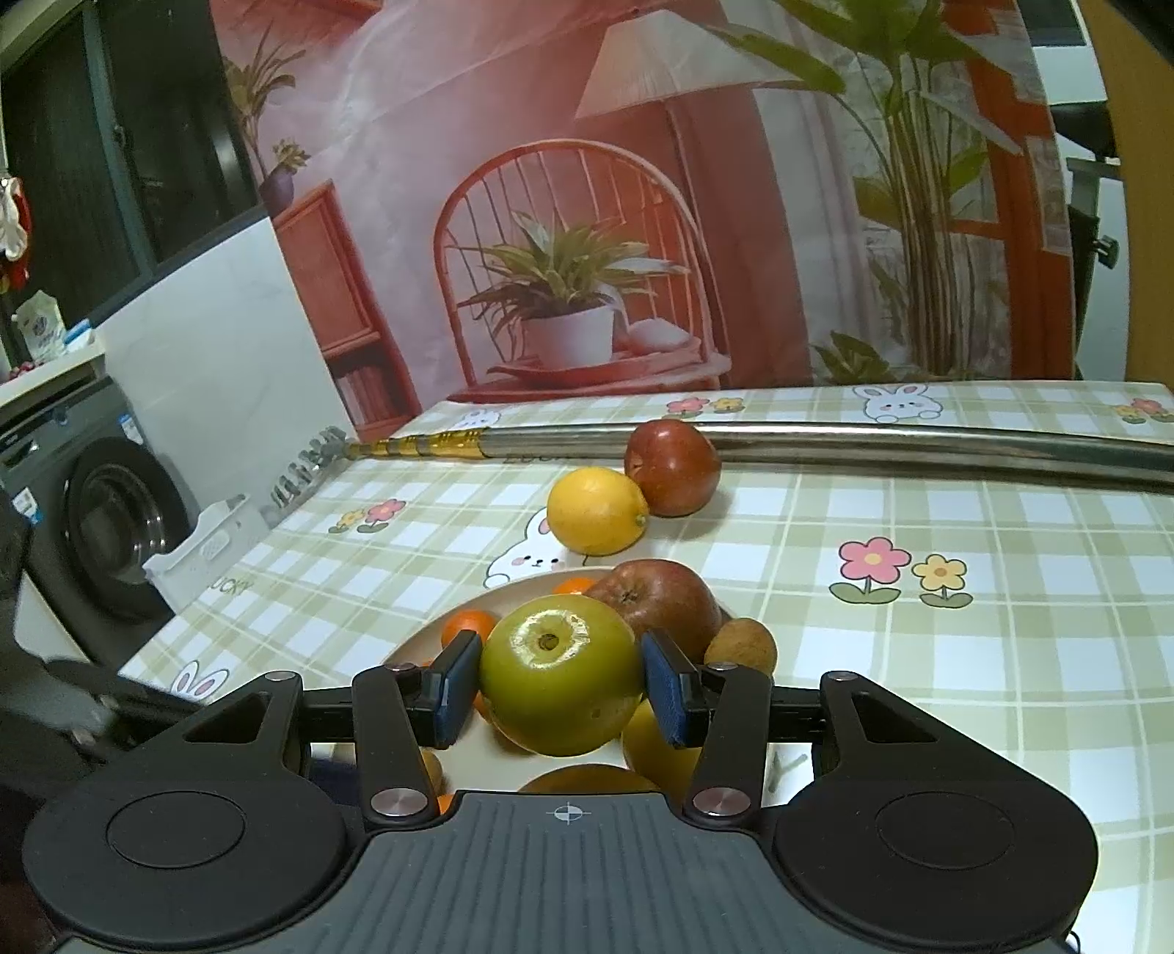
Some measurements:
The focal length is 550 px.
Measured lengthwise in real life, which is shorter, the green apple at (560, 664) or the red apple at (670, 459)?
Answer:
the green apple
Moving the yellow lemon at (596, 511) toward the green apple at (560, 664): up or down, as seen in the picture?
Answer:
down
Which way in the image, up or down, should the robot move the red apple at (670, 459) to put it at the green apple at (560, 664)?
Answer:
down
